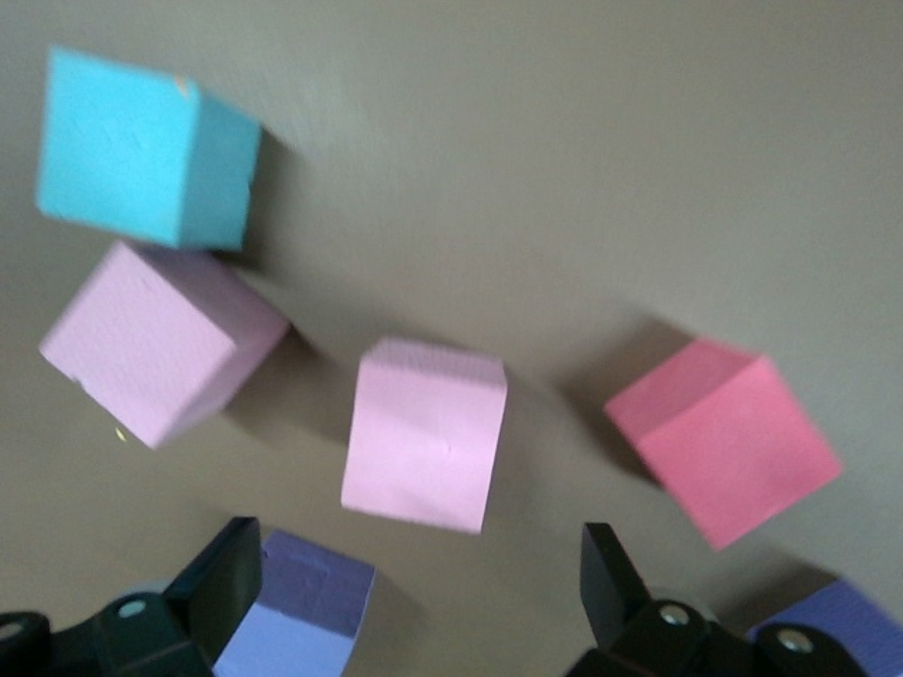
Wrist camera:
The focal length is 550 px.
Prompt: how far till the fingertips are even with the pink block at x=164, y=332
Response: Around 5.8 cm forward.

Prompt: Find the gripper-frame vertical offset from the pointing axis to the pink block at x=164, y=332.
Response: Roughly 6.2 cm up.

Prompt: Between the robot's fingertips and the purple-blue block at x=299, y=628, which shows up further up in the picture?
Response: In the picture, the robot's fingertips appear further up.

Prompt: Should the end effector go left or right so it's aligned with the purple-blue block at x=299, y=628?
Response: The purple-blue block at x=299, y=628? left.

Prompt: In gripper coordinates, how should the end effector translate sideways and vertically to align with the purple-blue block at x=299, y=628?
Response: Move 5.9 cm left and 6.9 cm down.

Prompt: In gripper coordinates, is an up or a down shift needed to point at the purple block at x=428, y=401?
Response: Move up.

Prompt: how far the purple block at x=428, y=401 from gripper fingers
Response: 6.8 cm in a straight line.

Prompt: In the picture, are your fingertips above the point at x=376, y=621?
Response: Yes.

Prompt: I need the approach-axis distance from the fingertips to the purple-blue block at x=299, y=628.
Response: 6.9 cm more.

